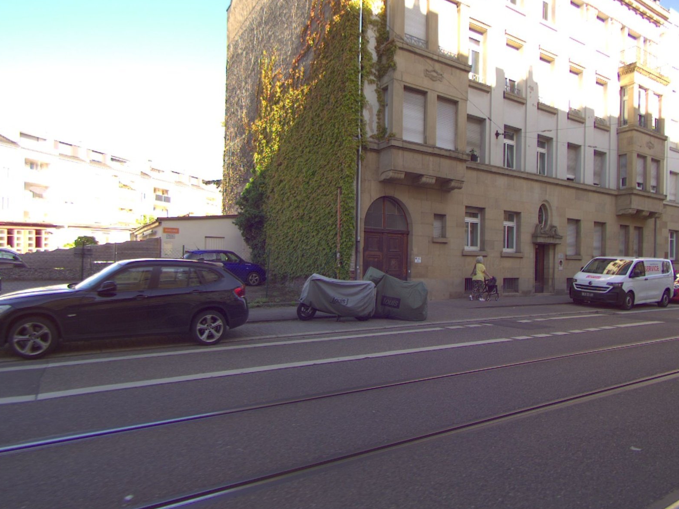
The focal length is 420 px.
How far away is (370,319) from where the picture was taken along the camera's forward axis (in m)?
11.0

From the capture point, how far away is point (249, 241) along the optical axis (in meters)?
21.0

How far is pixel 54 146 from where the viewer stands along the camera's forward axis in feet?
176

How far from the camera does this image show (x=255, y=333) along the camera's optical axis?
28.5 feet

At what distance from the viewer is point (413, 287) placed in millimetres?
11569

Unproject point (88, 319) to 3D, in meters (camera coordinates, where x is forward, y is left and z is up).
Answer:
(7.00, 4.20, -1.05)

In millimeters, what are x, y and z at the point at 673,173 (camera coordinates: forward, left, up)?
(27752, -21316, 4958)

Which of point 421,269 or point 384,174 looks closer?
point 384,174

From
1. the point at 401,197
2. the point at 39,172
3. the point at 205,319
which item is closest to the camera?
the point at 205,319

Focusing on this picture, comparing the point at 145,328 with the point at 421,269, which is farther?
the point at 421,269

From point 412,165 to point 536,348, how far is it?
28.5ft

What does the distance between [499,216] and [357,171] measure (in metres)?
7.55

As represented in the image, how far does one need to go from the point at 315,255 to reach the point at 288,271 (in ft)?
7.37

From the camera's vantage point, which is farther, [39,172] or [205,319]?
[39,172]

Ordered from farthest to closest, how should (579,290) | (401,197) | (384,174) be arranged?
(579,290), (401,197), (384,174)

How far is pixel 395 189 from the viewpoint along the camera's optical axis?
1554 cm

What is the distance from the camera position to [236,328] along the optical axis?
9158 mm

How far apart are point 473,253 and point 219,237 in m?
13.2

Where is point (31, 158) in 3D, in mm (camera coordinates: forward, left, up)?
(52640, 38740, 11657)

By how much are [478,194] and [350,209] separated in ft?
21.5

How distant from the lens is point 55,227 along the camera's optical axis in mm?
29328

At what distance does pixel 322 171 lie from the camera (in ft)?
50.6

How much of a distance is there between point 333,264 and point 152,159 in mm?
64420
